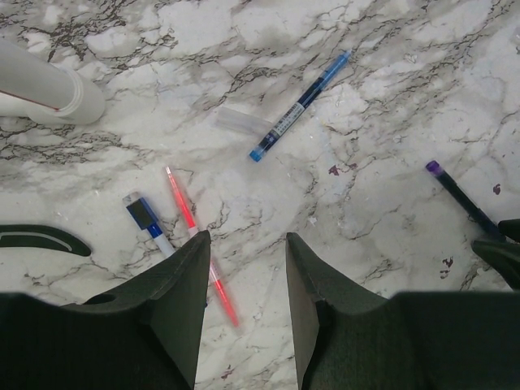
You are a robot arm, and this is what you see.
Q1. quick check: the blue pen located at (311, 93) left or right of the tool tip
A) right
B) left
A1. A) right

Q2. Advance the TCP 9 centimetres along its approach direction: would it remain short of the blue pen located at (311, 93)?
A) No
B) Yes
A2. B) Yes

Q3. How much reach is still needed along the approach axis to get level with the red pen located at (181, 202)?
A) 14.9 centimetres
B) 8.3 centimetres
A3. B) 8.3 centimetres

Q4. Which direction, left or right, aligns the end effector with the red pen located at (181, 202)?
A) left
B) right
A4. A) left

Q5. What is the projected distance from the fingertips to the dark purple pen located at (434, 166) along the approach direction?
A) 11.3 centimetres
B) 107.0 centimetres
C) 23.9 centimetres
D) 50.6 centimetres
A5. A) 11.3 centimetres

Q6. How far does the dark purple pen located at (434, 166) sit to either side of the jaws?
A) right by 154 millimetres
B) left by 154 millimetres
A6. A) right by 154 millimetres

